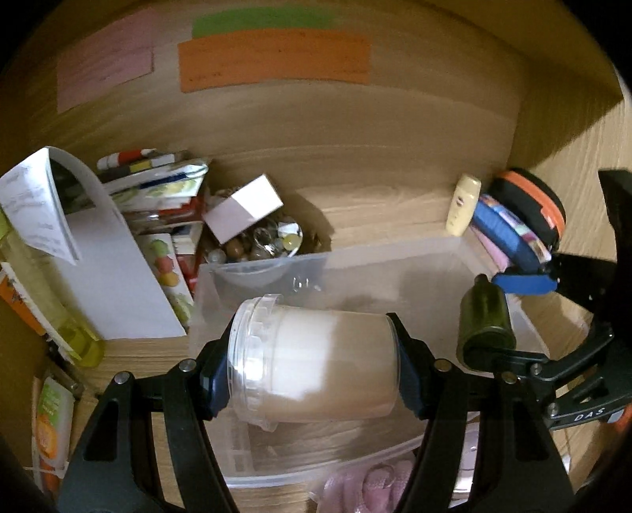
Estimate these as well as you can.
How far does the point at (305, 173) lie from the point of view of this shot (centimetres)? Reply in plain English.
The depth is 28.9 cm.
Give me the depth of the point at (264, 206). [centimetres] Reply in plain English.
Its depth is about 22.4 cm.
Which is nearer to us in this shot, the point at (270, 139) or the point at (143, 163)? Reply in plain English.
Looks like the point at (143, 163).
Please report the distance between the lens and the point at (487, 288). [centimetres] Reply in plain English.
13.5 cm from the camera.
Is the point at (468, 366) or is the point at (498, 104) the farther one from the camera? Reply in plain English.
The farther one is the point at (498, 104).
What distance is there between the point at (498, 104) and the point at (264, 206) (centimetres)? Reply in plain English.
About 41.0 cm apart.
how far between the point at (305, 173) and the point at (270, 139)
[centimetres] Reply in plain English.
They're about 6.1 cm apart.
